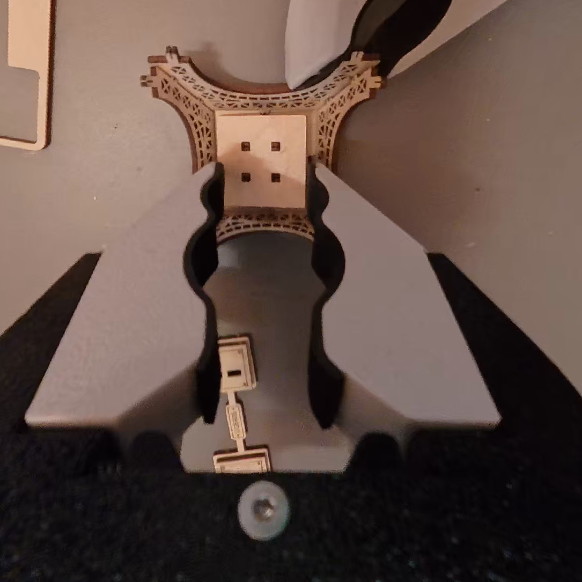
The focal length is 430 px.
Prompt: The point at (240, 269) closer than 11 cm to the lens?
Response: Nope

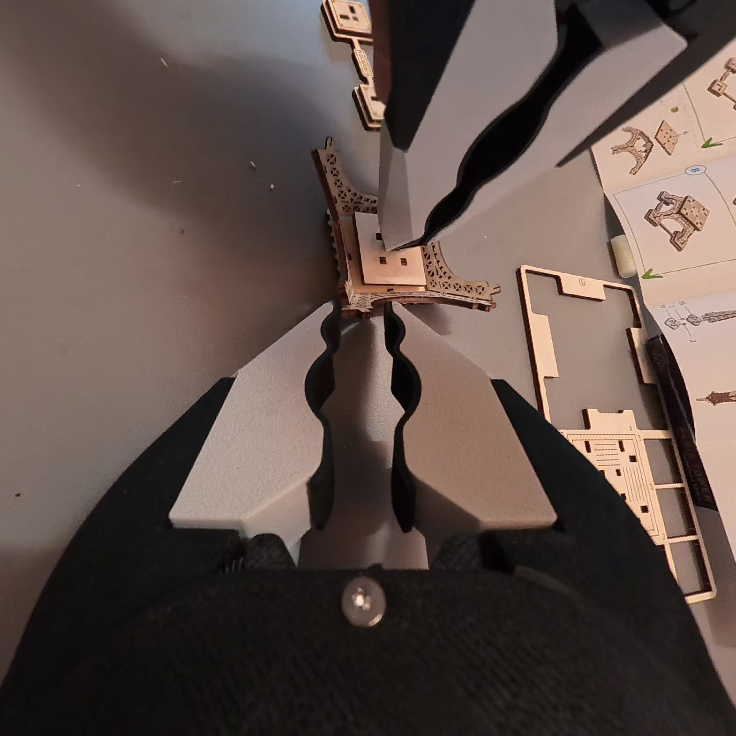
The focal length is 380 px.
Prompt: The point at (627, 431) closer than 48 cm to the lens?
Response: Yep

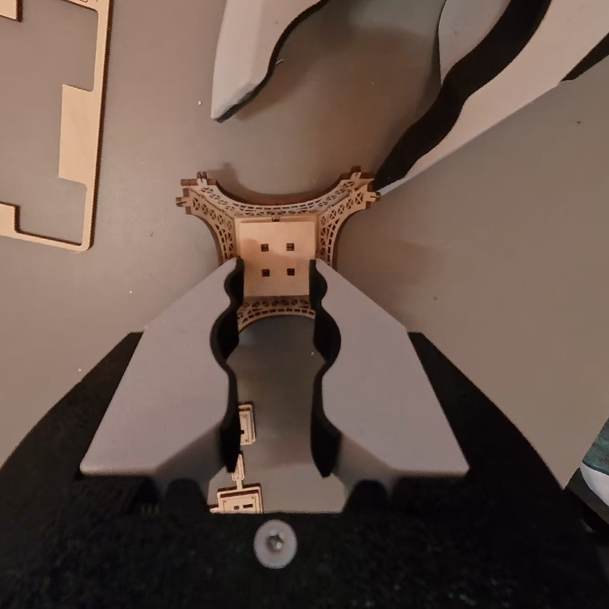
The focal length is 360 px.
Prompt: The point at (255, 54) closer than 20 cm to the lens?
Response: Yep

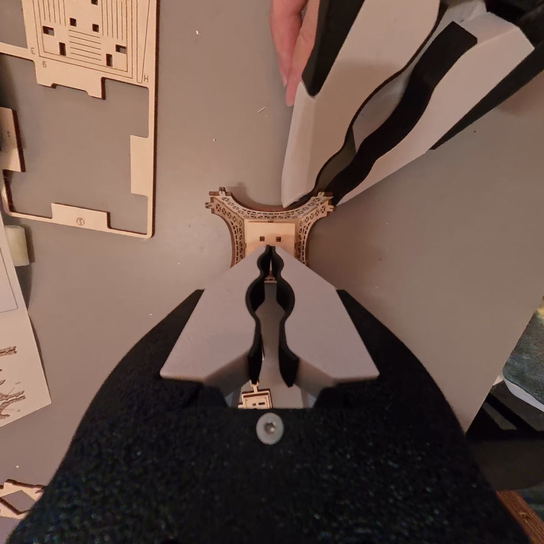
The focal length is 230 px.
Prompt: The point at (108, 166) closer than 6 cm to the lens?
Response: Nope

